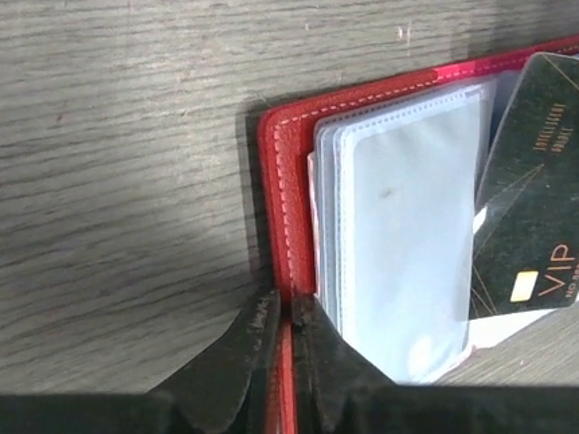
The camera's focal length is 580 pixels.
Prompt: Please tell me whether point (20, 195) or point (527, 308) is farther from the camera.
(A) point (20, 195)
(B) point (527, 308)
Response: B

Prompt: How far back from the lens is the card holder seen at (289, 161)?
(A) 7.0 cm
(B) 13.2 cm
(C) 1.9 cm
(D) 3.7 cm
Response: B

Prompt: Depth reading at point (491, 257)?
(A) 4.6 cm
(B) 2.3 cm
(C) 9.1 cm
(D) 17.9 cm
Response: D

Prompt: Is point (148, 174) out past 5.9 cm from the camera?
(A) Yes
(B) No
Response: A

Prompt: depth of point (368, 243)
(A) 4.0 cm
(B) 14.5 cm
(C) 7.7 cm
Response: B

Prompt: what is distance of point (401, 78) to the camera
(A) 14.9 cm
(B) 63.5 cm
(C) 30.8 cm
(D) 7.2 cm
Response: A

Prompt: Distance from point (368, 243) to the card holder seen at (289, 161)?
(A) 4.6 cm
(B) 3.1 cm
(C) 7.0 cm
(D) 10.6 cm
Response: B

